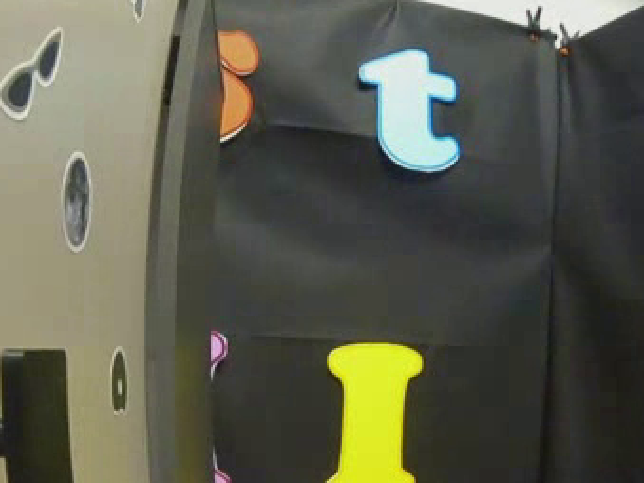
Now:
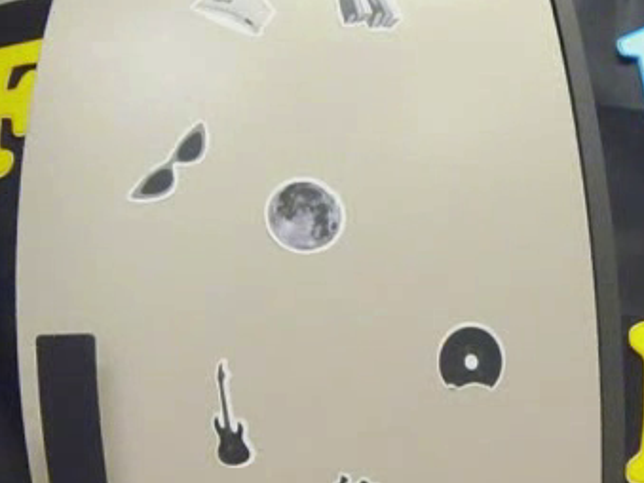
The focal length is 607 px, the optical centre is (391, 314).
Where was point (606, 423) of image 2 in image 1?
[158, 445]
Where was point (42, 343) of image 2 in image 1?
moved
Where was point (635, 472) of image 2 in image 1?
out of view
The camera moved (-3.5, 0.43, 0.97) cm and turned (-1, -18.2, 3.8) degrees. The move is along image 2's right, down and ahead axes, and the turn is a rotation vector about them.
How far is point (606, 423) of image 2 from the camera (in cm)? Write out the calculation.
Same point in image 1: (158, 445)
Lens distortion: too large to triangulate
Estimated depth ≈ 8.0 cm
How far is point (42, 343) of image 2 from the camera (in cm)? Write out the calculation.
Same point in image 1: it moved, so can't triangulate
Estimated depth ≈ 6.8 cm
